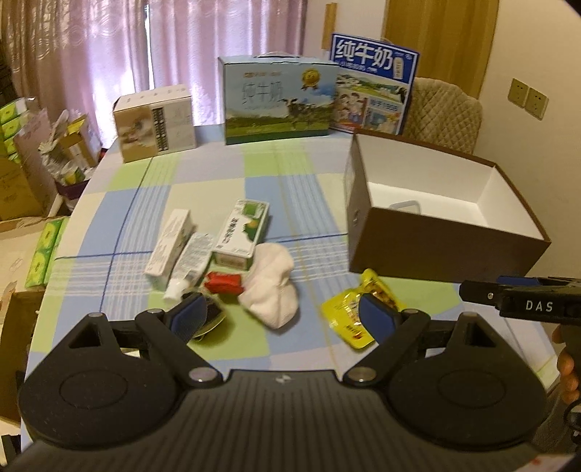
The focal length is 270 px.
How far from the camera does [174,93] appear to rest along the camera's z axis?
52.9cm

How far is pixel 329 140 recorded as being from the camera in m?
0.68

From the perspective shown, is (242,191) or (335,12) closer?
(242,191)

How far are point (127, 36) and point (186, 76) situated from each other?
1.459 ft

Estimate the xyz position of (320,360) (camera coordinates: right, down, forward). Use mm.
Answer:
(41, 147, 281)

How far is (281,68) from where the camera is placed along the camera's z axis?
52.5cm

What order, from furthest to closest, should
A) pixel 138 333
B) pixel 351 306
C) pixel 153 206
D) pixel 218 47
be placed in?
pixel 218 47 → pixel 153 206 → pixel 351 306 → pixel 138 333

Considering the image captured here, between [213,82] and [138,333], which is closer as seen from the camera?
[138,333]

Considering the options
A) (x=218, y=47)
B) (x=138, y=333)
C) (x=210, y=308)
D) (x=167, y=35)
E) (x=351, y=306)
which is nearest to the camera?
(x=138, y=333)

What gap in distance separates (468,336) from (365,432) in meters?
0.06

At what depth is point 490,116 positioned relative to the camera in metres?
0.75

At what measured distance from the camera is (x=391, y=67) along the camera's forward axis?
55.5 cm

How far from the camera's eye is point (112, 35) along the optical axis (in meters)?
0.95

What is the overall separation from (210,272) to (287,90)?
45.6 cm

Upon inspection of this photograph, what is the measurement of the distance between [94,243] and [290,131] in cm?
51.1

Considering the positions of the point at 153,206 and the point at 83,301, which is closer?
the point at 83,301

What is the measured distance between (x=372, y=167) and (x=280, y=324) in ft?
1.23

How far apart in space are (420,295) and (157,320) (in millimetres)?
366

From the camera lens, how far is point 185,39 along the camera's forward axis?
1.12 metres

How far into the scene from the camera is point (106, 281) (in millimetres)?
330

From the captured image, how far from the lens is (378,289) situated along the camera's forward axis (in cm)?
33.8

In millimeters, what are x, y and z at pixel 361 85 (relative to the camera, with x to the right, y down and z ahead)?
(203, -382, 619)

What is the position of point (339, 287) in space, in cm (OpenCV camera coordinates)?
(7.5, 7.7, 35.9)
